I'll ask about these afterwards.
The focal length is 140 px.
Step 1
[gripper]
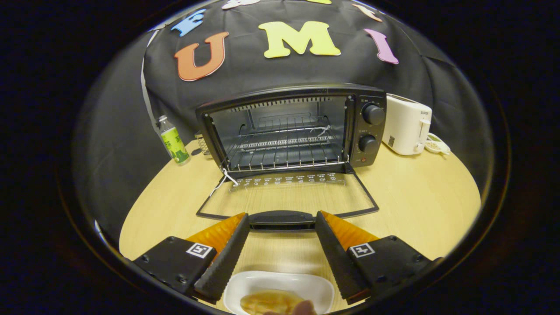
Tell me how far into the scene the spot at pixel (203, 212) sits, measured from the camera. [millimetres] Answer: ~242 millimetres.
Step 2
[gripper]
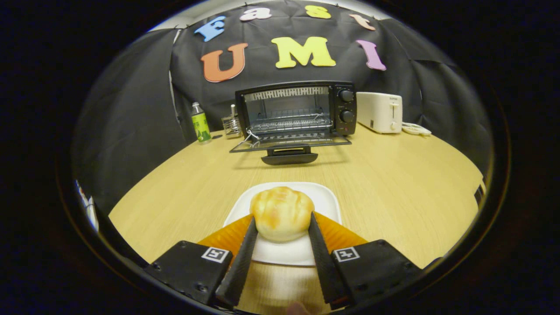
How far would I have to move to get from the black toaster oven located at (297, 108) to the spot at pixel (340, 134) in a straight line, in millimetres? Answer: ~259 millimetres.
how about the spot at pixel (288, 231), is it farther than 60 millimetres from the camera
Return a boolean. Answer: True
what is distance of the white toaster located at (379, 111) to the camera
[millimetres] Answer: ~360 millimetres.
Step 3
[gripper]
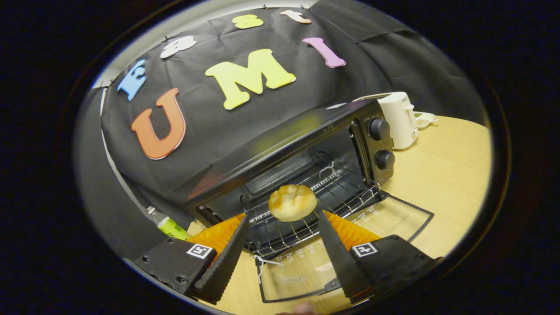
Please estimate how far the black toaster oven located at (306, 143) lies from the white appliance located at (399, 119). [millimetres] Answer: ~279 millimetres.
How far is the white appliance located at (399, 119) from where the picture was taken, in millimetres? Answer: ~239 millimetres.
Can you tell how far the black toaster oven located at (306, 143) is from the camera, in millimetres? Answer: ~151 millimetres.
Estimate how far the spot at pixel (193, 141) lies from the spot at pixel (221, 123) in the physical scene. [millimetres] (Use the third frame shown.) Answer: ~141 millimetres.
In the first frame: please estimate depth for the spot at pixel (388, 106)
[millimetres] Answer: ~268 millimetres.
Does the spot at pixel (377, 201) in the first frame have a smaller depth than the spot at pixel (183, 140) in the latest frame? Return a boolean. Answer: True
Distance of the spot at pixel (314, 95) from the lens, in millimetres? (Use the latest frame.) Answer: ~549 millimetres.
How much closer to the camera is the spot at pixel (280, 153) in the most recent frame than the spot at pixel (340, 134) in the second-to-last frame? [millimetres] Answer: 232 millimetres.
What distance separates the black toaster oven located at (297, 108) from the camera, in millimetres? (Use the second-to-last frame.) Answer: ~550 millimetres.
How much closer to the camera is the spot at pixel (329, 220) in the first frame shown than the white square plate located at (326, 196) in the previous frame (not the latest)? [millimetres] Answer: 67 millimetres.
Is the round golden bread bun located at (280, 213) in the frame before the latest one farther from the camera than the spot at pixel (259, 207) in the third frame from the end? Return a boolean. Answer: False
